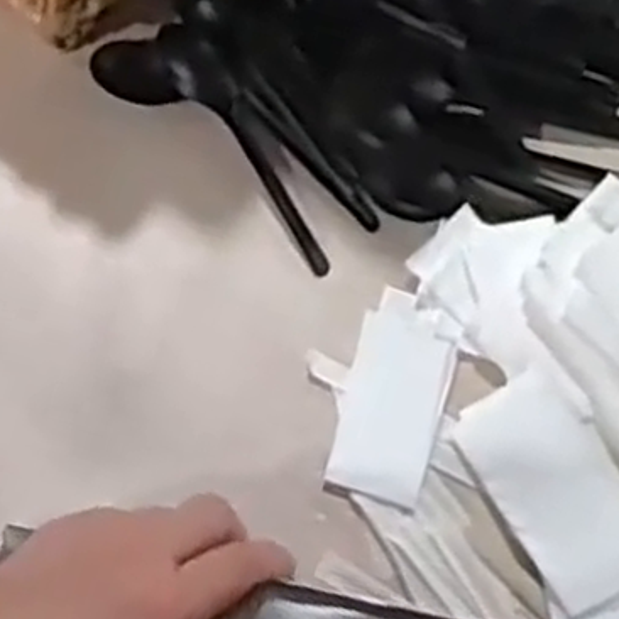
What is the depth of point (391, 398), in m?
0.546
